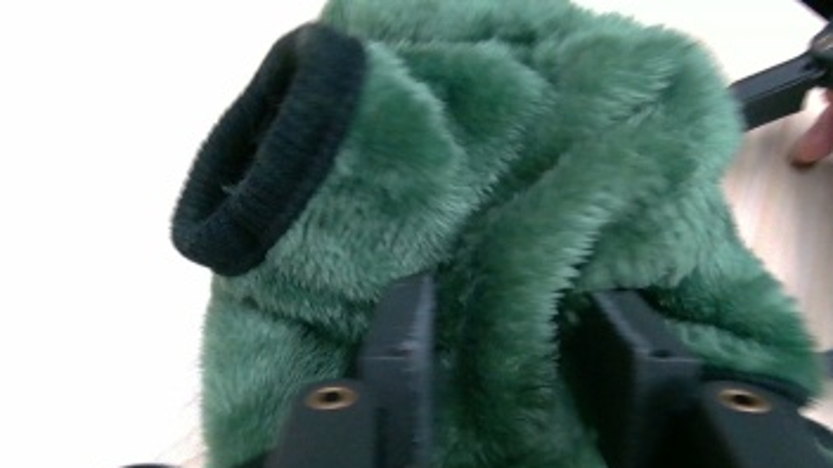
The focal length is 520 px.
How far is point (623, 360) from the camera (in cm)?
7.4
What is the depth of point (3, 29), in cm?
13.2
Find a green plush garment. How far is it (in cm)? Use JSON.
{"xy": [486, 143], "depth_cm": 10.4}
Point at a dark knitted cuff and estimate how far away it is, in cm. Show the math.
Position in the image: (273, 145)
Edge pixels: (194, 259), (349, 39)
Apparent size = √((349 - 194)² + (259 - 39)²) = 269 px
Physical size ≈ 4.8 cm
Depth = focal length × physical size / apparent size = 520 × 4.8 / 269 = 9.3 cm
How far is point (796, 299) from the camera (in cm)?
19.0
